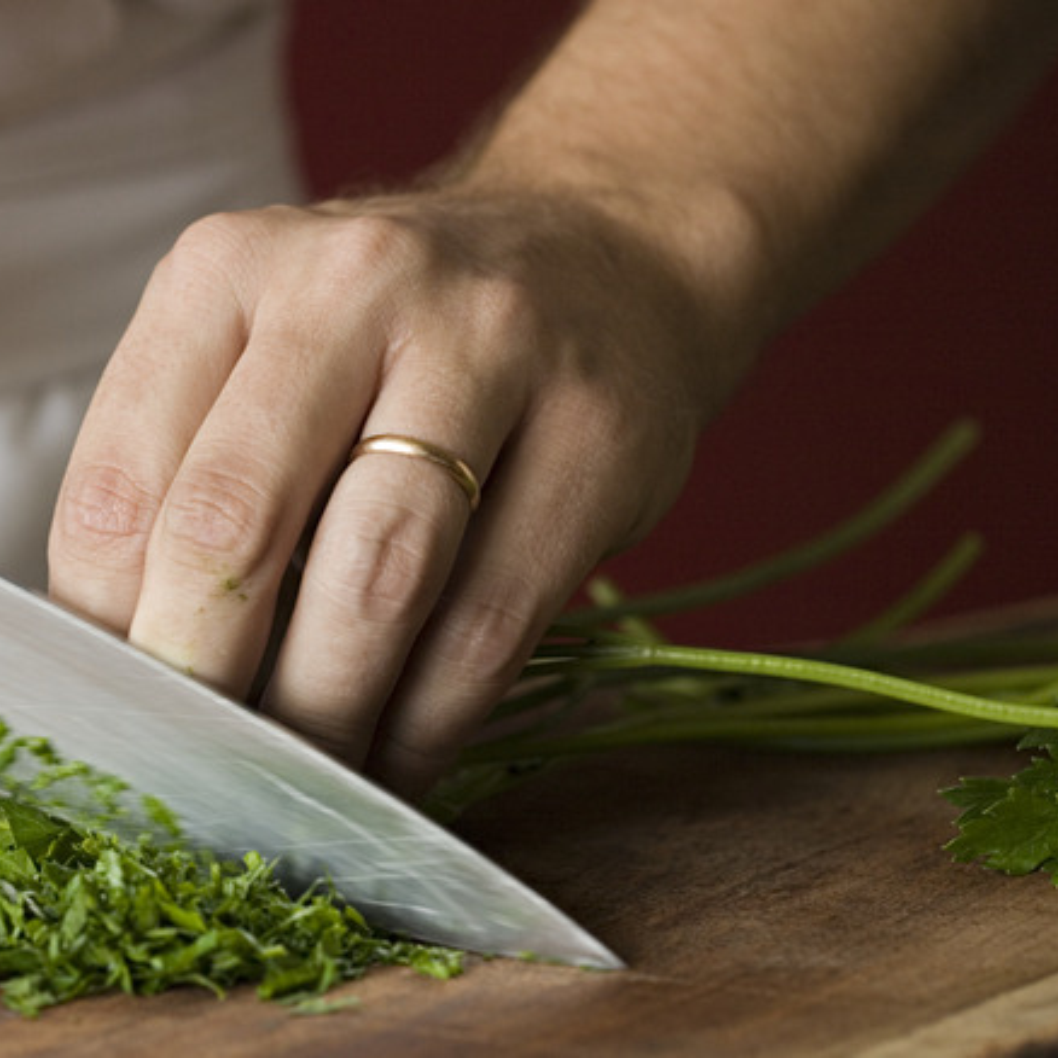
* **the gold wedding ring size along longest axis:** 2.0 centimeters
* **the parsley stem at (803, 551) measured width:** 0.5 centimeters
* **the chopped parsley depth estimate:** 44.3 centimeters
